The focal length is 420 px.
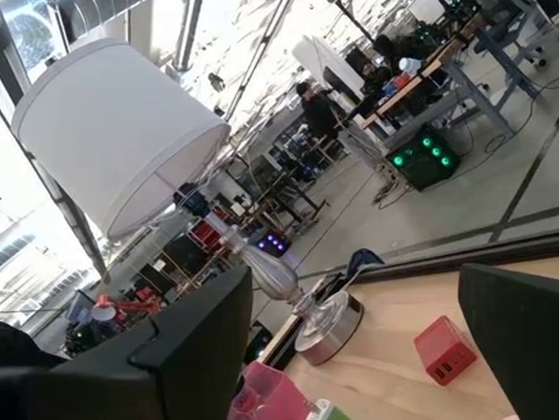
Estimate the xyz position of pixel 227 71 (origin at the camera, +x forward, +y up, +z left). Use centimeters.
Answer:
(477.8, 156.5, 57.6)

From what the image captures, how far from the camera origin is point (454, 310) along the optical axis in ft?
1.51

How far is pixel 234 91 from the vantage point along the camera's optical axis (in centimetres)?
483.3

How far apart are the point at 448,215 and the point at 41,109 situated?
8.969ft

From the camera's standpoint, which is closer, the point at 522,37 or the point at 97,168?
the point at 97,168

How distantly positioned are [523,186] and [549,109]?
3.008 feet

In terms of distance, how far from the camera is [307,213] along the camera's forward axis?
522.2cm

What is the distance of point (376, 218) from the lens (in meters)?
4.11

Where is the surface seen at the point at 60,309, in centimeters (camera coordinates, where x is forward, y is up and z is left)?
(495.6, -112.5, 245.8)

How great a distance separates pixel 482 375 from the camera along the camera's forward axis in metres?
0.35

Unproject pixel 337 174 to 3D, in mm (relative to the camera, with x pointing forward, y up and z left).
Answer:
(5281, 450, -747)

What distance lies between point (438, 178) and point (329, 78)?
1.24 m

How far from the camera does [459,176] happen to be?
3.23 m

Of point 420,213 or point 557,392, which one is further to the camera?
point 420,213

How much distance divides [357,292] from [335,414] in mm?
313

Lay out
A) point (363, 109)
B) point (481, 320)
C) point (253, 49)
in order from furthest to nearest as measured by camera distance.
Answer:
point (253, 49) → point (363, 109) → point (481, 320)

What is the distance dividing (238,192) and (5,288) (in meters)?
2.76

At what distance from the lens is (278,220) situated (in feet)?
16.97

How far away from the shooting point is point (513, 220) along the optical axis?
2126 millimetres

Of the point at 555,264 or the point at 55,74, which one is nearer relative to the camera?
the point at 555,264

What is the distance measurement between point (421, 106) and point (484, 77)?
3.769 feet

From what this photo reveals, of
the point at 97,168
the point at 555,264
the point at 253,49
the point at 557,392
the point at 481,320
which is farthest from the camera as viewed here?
the point at 253,49

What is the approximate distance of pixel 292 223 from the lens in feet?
16.99
